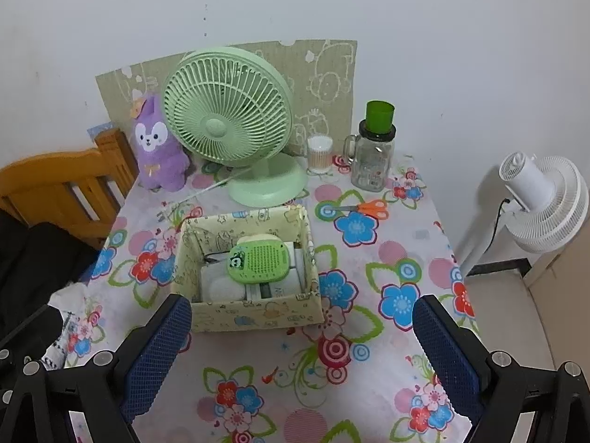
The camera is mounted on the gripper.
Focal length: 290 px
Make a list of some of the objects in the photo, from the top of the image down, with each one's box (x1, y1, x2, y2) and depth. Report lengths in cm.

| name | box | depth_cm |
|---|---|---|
| green desk fan | [163, 47, 307, 207] | 36.8 |
| purple plush toy | [135, 93, 190, 192] | 57.4 |
| green plastic cup | [366, 100, 395, 134] | 47.4 |
| glass jar mug | [343, 120, 396, 192] | 53.2 |
| cotton swab container | [307, 135, 333, 174] | 59.6 |
| orange scissors | [331, 199, 389, 220] | 56.5 |
| cream storage box | [172, 205, 323, 332] | 45.4 |

